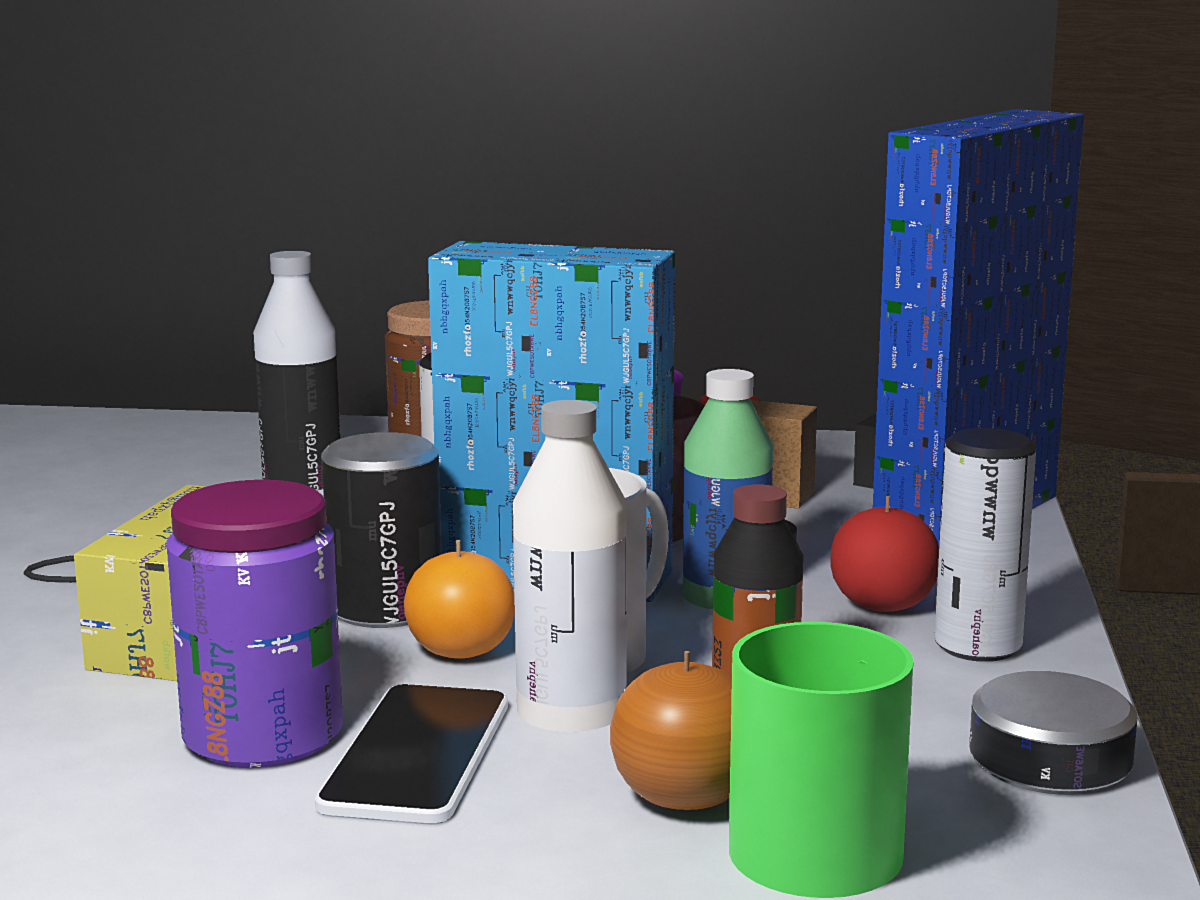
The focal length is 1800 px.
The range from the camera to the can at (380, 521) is 111.6 centimeters.
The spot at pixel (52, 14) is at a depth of 167.9 centimeters.
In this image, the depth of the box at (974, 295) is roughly 122.3 centimeters.
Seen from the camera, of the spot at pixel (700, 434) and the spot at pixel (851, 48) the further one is the spot at pixel (851, 48).
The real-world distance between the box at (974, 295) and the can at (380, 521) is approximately 43.2 centimeters.
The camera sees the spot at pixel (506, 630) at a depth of 108.5 centimeters.
